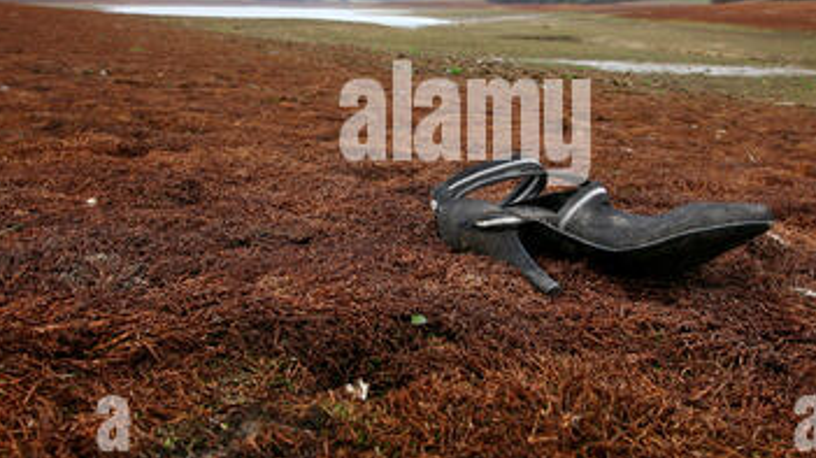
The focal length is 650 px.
Query: longest dimension the black high-heeled shoe seen at <582, 224>
A rough figure will do.
Result: My estimate is 0.24 m.
Query: Can I get the width of the black high-heeled shoe seen at <582, 224>? A rough figure will do.
Result: Roughly 0.08 m.
Query: How far off is the shoe strap seen at <496, 175> from whoever took this picture? A rough figure will do.
Result: 0.49 m, roughly.
